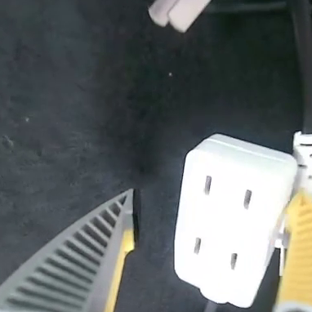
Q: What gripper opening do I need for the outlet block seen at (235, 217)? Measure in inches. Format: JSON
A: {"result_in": 1.2}
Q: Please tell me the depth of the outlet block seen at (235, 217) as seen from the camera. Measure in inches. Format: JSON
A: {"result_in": 4.3}
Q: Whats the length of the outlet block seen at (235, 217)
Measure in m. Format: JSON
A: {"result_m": 0.052}
